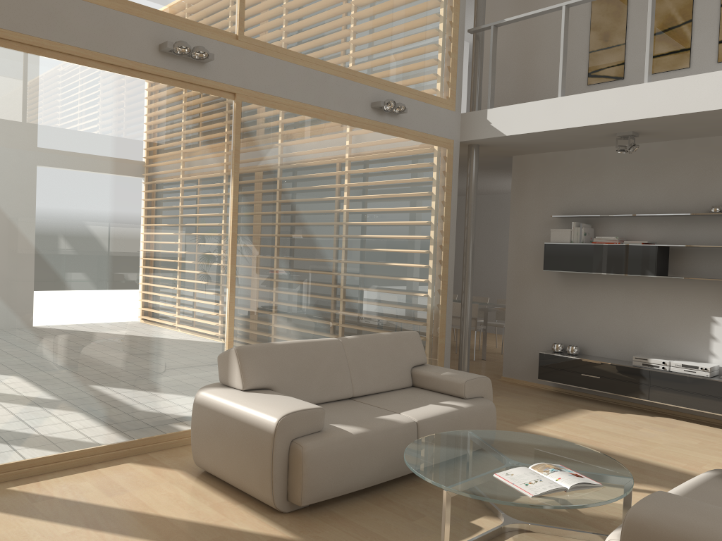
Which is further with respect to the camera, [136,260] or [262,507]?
[136,260]

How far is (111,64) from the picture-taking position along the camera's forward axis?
413 centimetres

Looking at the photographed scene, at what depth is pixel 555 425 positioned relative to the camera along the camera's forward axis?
5.56 m

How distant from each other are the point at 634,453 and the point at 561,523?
5.52ft

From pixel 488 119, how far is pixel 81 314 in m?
4.32

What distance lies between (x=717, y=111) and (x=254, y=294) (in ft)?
12.9

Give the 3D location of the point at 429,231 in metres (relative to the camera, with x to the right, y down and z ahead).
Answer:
(0.70, -0.40, 6.41)

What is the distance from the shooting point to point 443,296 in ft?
21.7

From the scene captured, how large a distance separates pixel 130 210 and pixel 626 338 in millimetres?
4982

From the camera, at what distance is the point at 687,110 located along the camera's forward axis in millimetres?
5037

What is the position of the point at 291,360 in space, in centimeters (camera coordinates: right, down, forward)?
(-46, 60, 418)

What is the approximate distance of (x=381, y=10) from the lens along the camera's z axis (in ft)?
19.0

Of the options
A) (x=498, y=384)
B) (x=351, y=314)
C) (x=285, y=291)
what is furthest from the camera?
(x=498, y=384)

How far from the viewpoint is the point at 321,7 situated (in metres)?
5.29

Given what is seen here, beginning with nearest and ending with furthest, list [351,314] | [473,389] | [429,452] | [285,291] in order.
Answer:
[429,452] → [473,389] → [285,291] → [351,314]

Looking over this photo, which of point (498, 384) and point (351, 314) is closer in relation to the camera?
point (351, 314)

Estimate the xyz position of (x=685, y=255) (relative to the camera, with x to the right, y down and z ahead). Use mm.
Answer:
(3153, -147, 6073)

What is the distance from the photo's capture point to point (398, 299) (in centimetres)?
614

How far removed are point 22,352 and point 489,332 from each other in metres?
9.57

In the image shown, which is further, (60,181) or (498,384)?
(498,384)

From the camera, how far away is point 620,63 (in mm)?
6543

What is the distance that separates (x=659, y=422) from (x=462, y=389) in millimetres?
2458

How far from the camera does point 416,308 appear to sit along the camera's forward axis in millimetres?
6331
